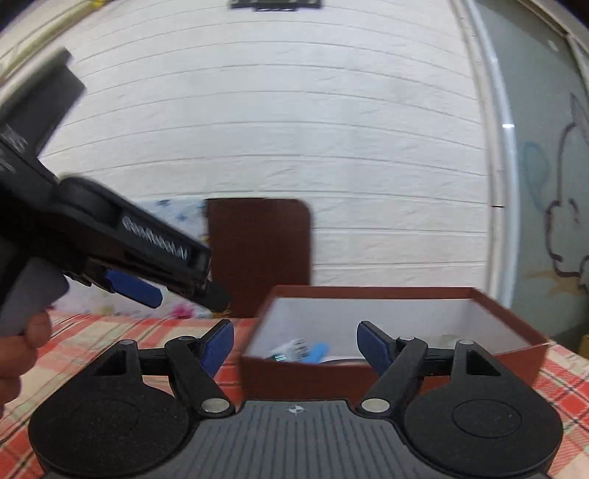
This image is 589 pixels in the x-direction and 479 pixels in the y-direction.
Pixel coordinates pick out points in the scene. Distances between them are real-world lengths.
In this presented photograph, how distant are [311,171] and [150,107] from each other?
37.4 centimetres

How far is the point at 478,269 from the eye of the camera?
0.56 metres

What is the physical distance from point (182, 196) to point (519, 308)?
0.89 meters

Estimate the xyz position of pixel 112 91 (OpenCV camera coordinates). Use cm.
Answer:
(-43.6, -38.4, 42.4)

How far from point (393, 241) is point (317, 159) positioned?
8.75 inches

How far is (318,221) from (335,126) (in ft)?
0.64

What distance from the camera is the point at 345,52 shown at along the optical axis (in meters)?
0.46

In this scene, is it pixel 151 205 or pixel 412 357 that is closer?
pixel 412 357

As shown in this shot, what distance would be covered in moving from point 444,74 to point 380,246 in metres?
0.47

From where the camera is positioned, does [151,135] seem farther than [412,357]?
Yes

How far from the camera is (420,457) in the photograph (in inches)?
1.54

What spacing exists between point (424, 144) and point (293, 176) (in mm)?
296

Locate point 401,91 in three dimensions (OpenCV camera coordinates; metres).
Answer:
(0.218, -0.365, 0.487)

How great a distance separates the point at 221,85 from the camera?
1.486ft

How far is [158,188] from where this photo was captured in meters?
0.46

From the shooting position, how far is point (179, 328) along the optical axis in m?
0.45

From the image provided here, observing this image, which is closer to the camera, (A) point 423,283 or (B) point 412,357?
(B) point 412,357

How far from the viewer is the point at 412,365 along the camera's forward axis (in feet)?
0.23

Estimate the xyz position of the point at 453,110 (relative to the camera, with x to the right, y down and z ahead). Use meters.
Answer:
(0.360, -0.348, 0.502)

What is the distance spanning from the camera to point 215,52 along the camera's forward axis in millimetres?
438

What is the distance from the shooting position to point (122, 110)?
0.43m
